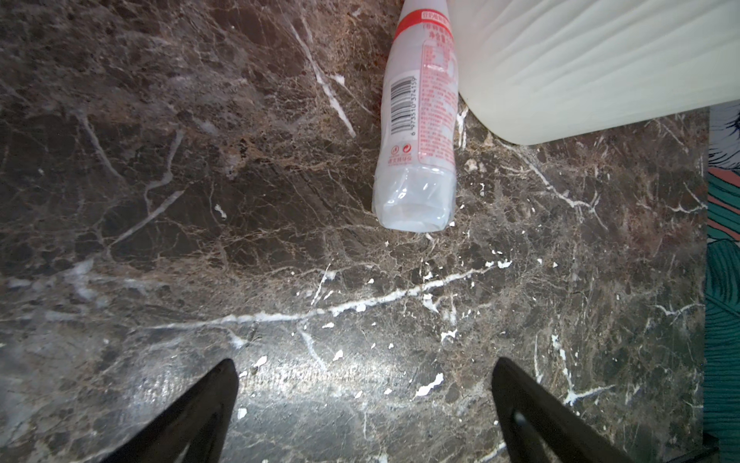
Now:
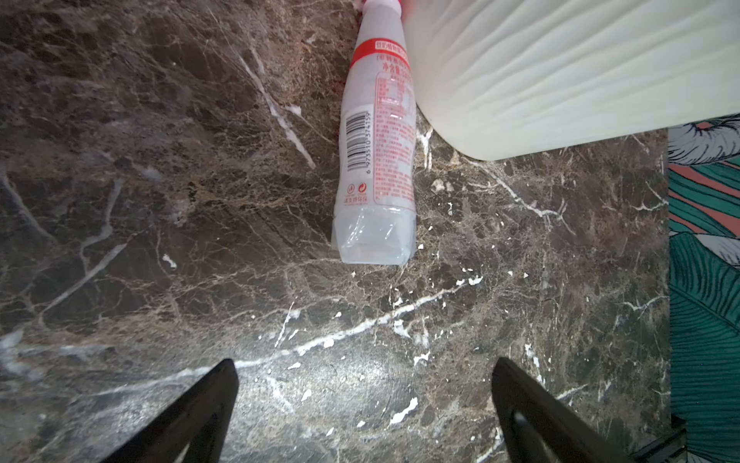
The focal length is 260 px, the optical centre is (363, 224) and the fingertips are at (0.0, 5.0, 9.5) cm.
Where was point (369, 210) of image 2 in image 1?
[413, 170]
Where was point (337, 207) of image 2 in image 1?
[379, 170]
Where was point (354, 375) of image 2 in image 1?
[383, 342]
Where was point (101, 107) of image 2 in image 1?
[168, 62]
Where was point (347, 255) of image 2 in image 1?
[388, 214]
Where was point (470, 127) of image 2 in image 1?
[510, 104]
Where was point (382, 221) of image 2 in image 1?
[426, 181]
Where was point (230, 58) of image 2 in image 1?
[282, 26]
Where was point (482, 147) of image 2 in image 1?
[520, 126]
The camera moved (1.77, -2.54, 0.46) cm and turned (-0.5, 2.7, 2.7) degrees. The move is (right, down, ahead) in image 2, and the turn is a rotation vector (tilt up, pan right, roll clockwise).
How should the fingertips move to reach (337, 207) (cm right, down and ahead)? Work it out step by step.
In image 1: (379, 170)
Lens distortion: small
With the camera's turn undone = (379, 170) rotated by (0.5, -2.7, -2.7) degrees = (364, 167)
Shift in y = 167 - 207 = -40 px
Pixels from centre = 167 - 224 = -57 px
Depth = (focal length · move down - pixels from centre · move ahead) / shift = (260 · (-2.54) - (-57) · 0.46) / (-40) = (-660.4 - (-26.22)) / (-40) = -634.18 / (-40) = 15.9 cm
Right of the camera = (x - centre x) · depth / focal length = (337 - 363) · 15.9 / 260 = -1.6 cm
Down from the camera = (y - centre y) · depth / focal length = (207 - 224) · 15.9 / 260 = -1.0 cm
Offset = (right, down, depth) - fingertips = (-1.6, -1.0, 15.9) - (0.0, 5.0, 9.5) = (-1.6, -6.0, 6.4) cm
If I closed now, would that point be between the fingertips? no
